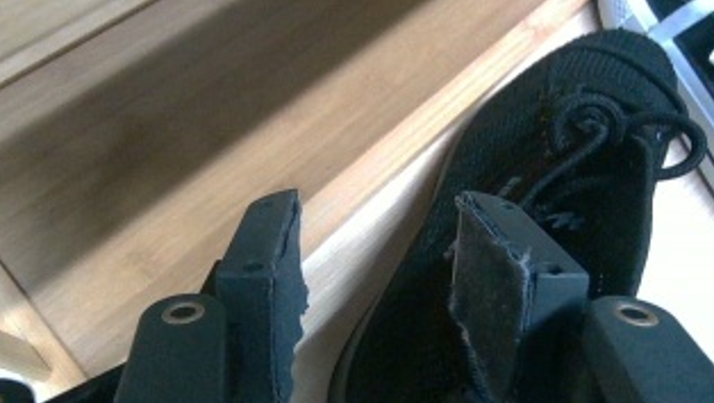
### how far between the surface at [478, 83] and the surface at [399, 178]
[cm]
9.0 cm

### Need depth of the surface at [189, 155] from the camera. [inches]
10.8 in

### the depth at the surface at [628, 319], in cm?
7.1 cm

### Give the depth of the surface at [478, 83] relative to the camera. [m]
0.320 m

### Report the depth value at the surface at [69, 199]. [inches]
10.0 in

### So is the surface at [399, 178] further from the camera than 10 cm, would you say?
yes

